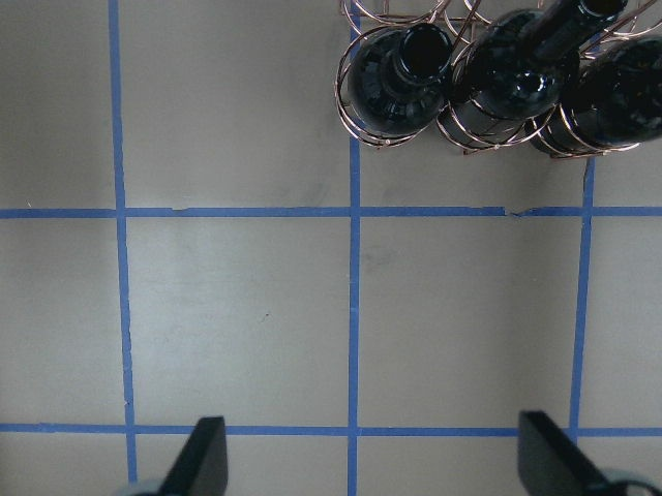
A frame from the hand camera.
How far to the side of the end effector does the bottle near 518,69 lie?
Right 10.6 cm.
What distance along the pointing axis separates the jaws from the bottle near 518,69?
Roughly 15.8 cm.
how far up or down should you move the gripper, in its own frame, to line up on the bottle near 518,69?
Up 15.8 cm.
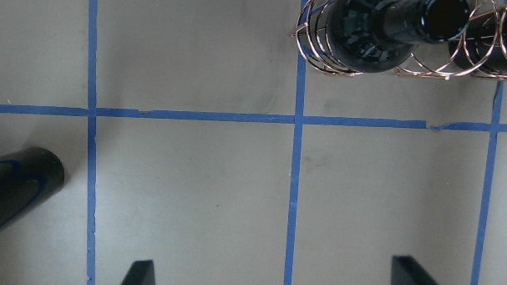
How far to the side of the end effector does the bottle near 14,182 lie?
Left 22.9 cm.
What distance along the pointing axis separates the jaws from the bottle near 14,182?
Roughly 20.8 cm.
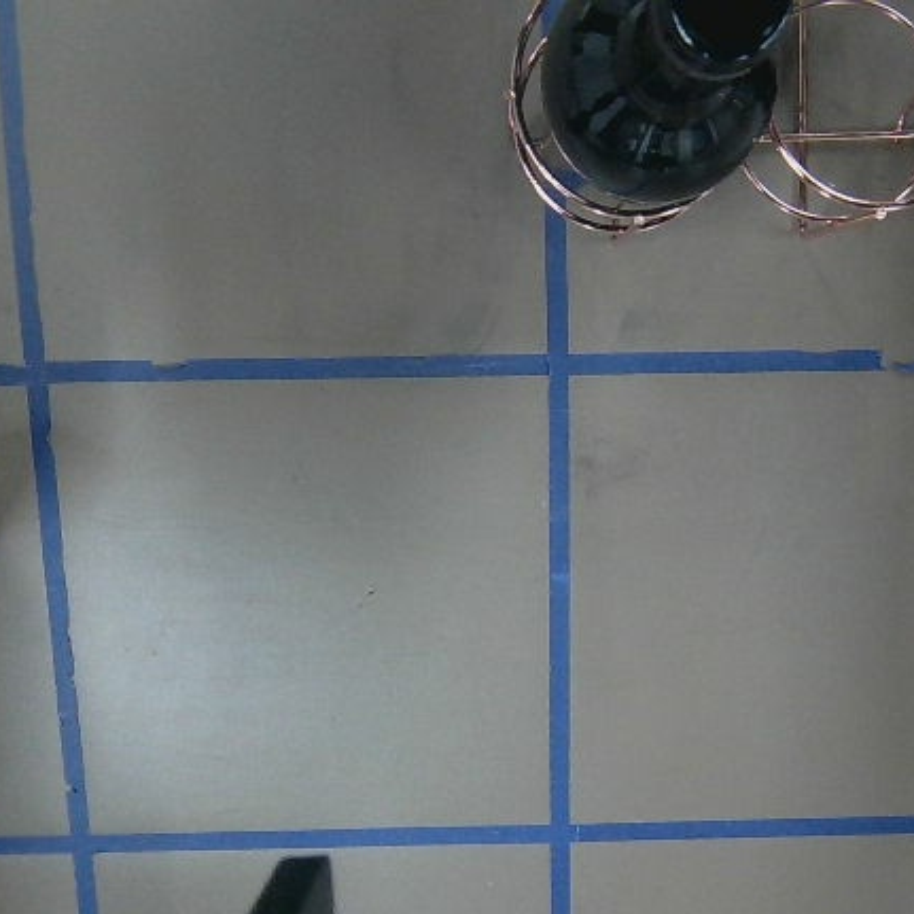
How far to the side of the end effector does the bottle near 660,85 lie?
Right 1.6 cm.
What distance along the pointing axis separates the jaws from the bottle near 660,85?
Roughly 11.0 cm.
